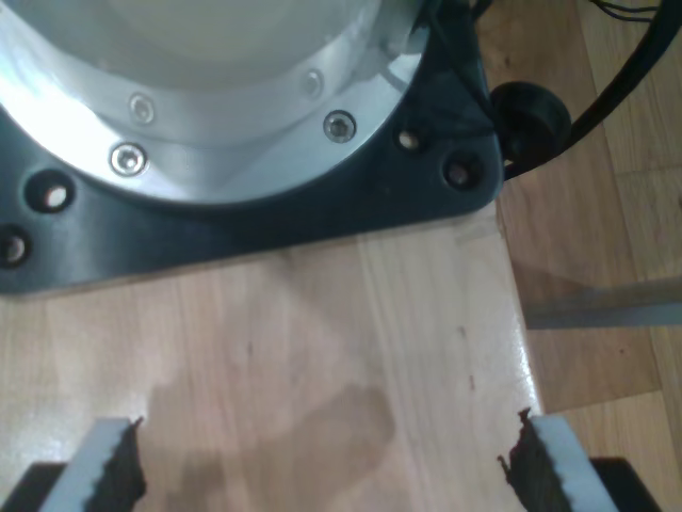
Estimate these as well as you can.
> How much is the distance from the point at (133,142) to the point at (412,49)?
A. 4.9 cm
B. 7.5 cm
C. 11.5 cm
B. 7.5 cm
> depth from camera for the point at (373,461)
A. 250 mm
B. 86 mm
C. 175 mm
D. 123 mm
C. 175 mm
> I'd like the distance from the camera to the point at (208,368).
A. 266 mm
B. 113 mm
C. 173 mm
C. 173 mm
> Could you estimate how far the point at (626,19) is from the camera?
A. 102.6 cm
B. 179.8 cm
A. 102.6 cm
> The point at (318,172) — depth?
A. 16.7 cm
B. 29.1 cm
A. 16.7 cm
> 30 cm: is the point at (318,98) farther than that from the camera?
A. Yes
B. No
B. No
